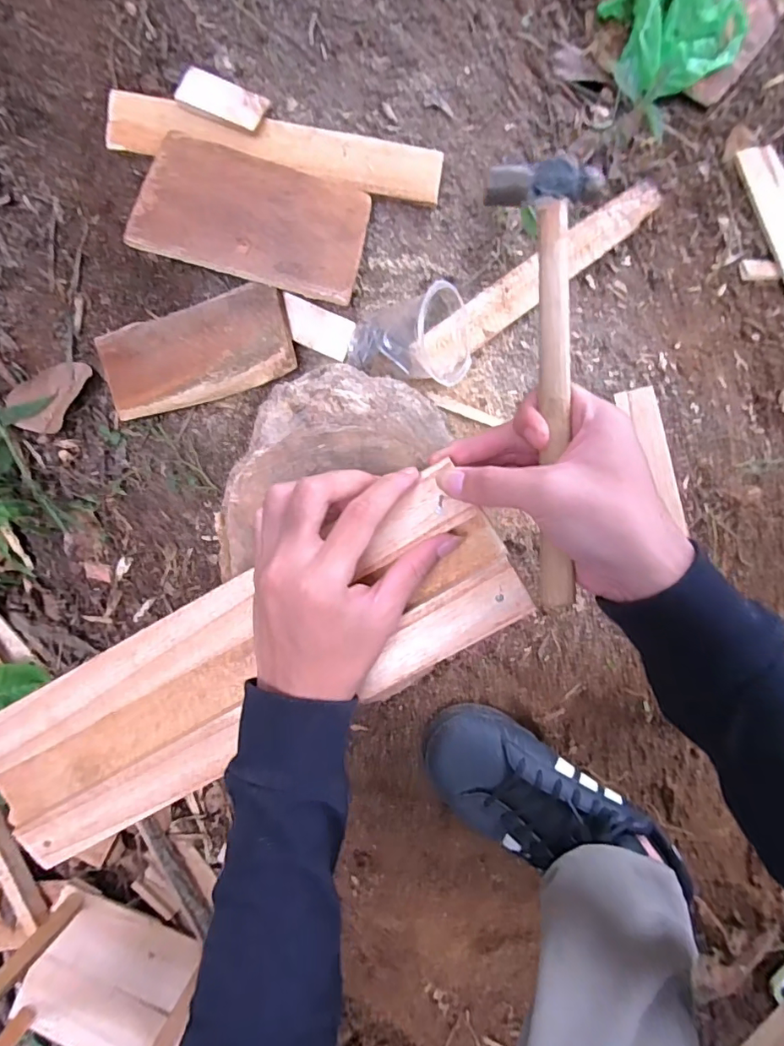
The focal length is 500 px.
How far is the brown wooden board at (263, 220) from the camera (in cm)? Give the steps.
Endpoints: (140, 188), (362, 251)
Real size ≈ 19.6 cm
Apparent size = √((362 - 140)² + (251 - 188)²) = 231 px
Depth = focal length × real size / apparent size = 500 × 19.6 / 231 = 42.4 cm
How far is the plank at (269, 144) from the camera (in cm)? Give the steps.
Endpoints: (107, 118), (441, 178)
Real size ≈ 29.6 cm
Apparent size = √((441 - 107)² + (178 - 118)²) = 339 px
Depth = focal length × real size / apparent size = 500 × 29.6 / 339 = 43.7 cm
